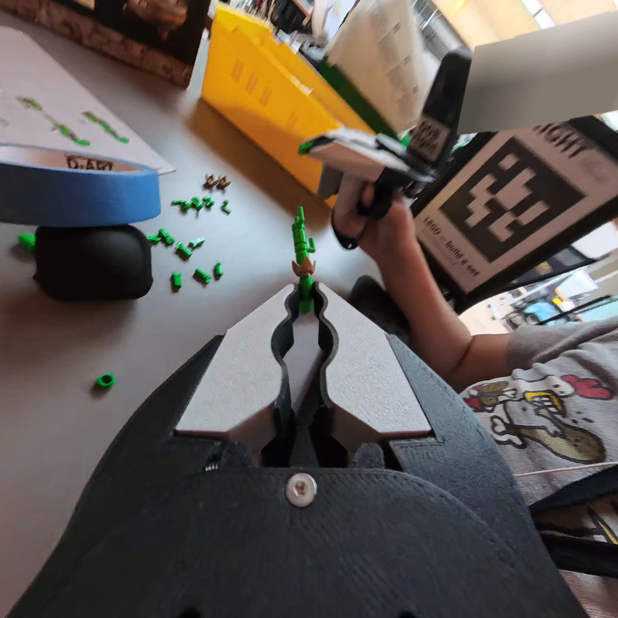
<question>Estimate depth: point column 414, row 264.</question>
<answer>Approx. 0.318 m</answer>
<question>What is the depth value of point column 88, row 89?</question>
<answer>Approx. 0.256 m</answer>
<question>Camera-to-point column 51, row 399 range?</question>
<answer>Approx. 0.127 m</answer>
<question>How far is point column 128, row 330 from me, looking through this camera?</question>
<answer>Approx. 0.164 m</answer>
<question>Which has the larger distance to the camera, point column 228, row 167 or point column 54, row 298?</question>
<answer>Point column 228, row 167</answer>
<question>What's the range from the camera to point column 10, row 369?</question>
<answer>Approx. 0.124 m</answer>
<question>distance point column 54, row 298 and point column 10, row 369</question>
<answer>Approx. 0.038 m</answer>
